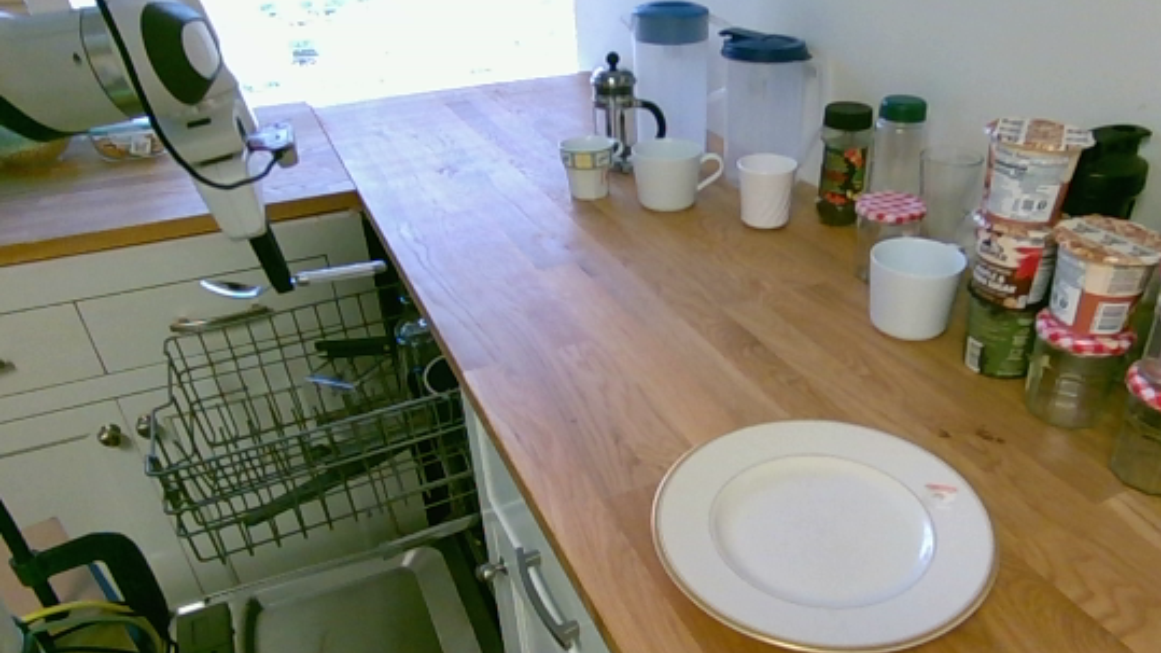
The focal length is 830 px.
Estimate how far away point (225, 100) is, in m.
0.82
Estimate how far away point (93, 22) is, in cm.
69.2
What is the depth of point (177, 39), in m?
0.71
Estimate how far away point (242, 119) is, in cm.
83.9
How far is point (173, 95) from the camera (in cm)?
72.5
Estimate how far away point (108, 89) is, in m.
0.71
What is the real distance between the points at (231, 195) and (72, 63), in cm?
16.0
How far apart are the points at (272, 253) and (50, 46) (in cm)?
28.4
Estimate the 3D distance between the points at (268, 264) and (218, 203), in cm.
13.4
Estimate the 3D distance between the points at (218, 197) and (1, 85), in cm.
17.7
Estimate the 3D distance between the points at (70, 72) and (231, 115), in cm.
14.4
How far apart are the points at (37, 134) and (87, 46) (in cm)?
9.9
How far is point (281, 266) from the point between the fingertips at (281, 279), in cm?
2.5
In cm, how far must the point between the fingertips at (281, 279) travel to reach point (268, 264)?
3.1
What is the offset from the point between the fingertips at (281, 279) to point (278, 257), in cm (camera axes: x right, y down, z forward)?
1.1, -2.1, -2.7
